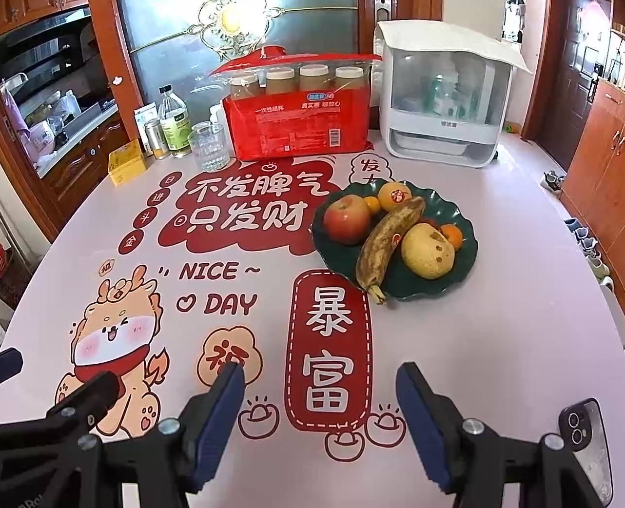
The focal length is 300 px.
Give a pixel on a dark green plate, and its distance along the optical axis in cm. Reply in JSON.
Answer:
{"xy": [463, 266], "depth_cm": 35.3}

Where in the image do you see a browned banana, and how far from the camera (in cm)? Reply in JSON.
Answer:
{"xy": [387, 242], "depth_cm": 34.7}

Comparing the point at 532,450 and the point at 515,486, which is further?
the point at 515,486

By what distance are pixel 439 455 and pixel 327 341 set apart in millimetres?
263

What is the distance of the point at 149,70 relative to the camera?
0.624 meters

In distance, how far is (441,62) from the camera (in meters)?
0.435

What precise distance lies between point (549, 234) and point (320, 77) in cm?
52.0

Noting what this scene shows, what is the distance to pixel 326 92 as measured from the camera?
20.08 inches

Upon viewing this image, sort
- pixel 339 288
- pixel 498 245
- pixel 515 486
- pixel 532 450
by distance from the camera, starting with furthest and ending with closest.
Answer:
pixel 498 245 → pixel 339 288 → pixel 515 486 → pixel 532 450

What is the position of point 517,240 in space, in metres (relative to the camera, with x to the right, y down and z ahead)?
(0.345, -0.034, 0.419)

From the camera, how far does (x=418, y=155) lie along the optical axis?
23.10 inches

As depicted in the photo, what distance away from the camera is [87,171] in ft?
4.289

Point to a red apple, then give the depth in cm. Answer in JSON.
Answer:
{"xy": [346, 220], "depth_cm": 38.8}

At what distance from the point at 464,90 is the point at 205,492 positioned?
0.732 m

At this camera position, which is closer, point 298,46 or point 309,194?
point 309,194

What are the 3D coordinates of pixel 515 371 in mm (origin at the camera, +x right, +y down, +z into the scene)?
(242, 133, 275)

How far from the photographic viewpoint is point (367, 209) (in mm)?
392

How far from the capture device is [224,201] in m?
0.531

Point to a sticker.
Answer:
(395, 195)

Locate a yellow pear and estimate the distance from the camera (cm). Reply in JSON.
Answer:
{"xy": [426, 251], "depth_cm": 33.5}

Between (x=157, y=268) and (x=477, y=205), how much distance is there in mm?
560

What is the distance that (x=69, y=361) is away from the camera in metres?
0.319
